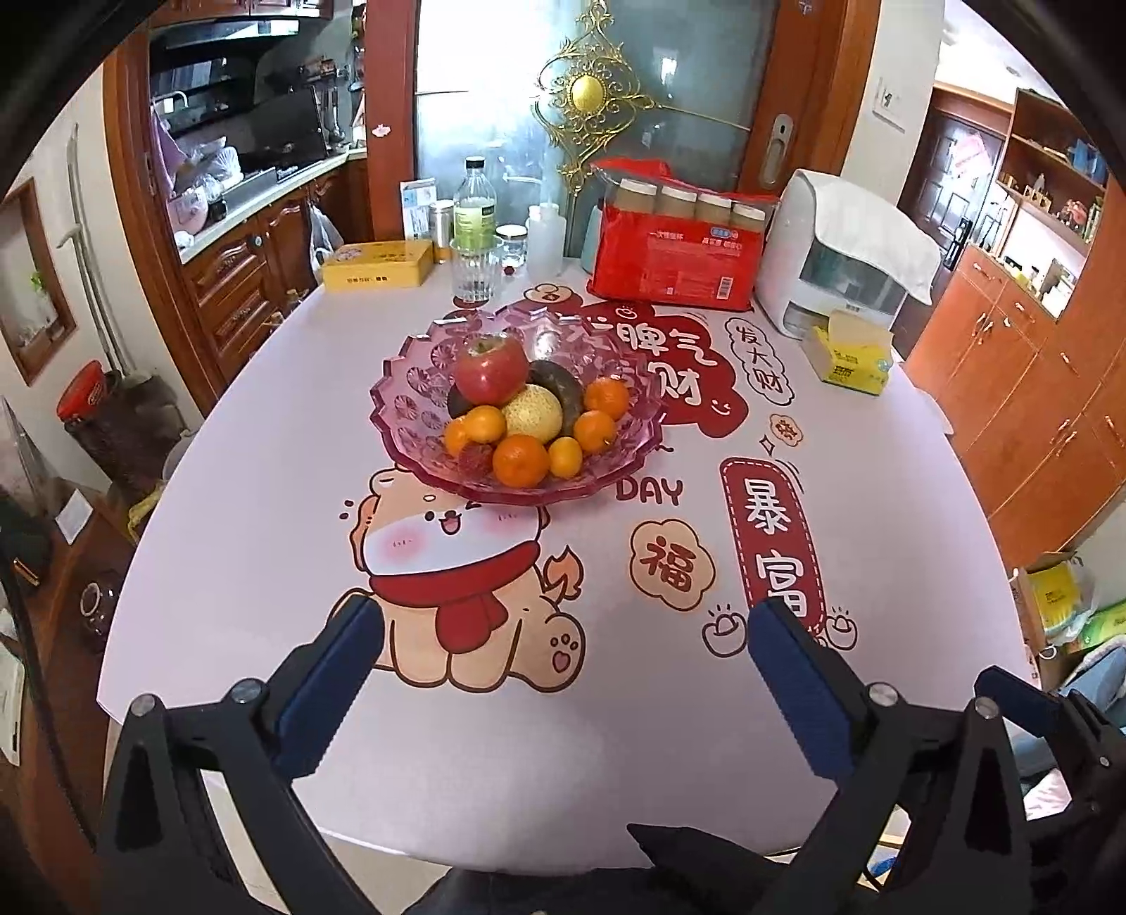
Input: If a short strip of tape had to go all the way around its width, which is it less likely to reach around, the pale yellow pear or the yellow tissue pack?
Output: The yellow tissue pack
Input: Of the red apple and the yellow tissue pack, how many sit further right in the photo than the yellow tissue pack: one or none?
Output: None
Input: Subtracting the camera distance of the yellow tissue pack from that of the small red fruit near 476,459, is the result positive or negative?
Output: Negative
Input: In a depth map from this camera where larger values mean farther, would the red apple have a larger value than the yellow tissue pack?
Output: No
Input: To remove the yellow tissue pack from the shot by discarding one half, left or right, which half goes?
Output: Right
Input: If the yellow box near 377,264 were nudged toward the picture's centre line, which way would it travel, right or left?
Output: Right
